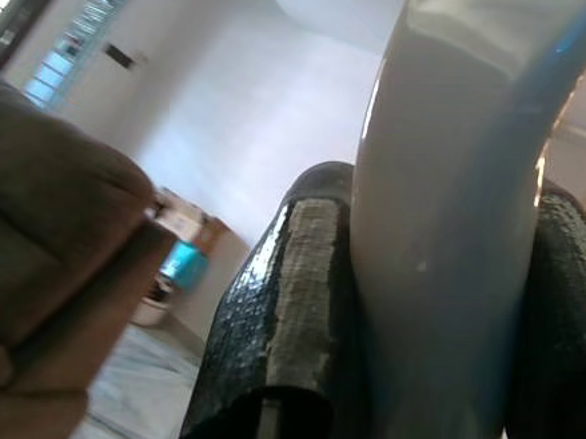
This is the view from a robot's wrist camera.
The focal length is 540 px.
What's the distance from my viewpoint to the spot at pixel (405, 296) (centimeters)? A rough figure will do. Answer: 6 cm
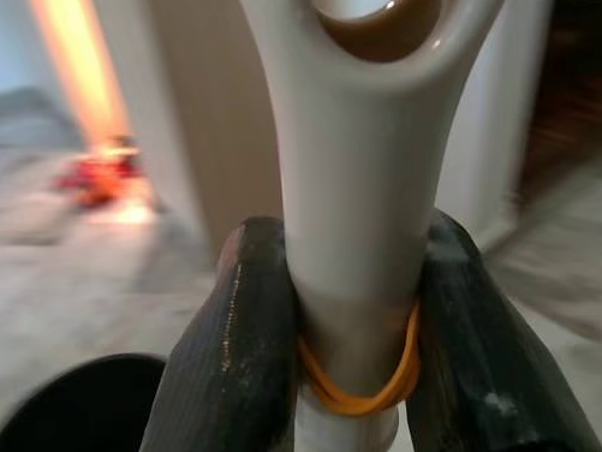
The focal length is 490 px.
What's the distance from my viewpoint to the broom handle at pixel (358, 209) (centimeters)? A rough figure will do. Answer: 6 cm
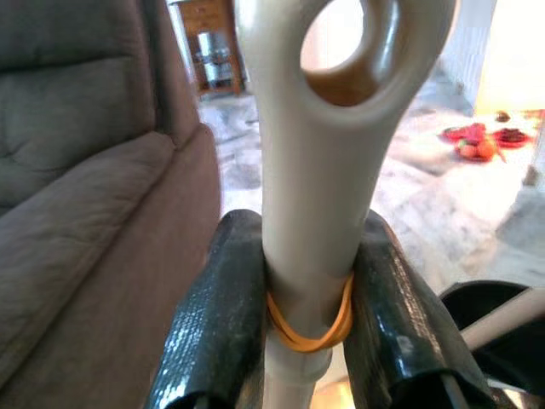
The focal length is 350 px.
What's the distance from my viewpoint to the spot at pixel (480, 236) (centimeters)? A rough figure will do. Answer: 119 cm
